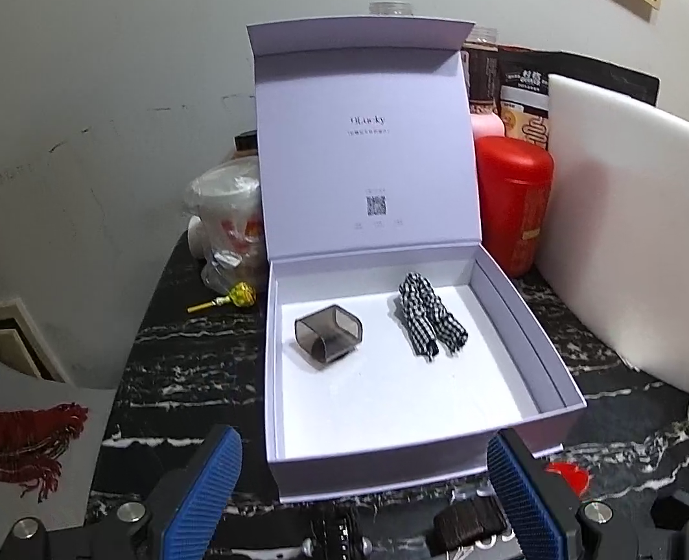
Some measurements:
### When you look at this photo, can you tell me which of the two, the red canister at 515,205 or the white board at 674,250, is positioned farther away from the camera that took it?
red canister

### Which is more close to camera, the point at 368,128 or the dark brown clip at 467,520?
dark brown clip at 467,520

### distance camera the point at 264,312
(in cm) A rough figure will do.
42

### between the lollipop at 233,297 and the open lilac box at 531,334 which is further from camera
lollipop

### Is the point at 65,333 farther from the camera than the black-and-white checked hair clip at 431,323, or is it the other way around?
point at 65,333

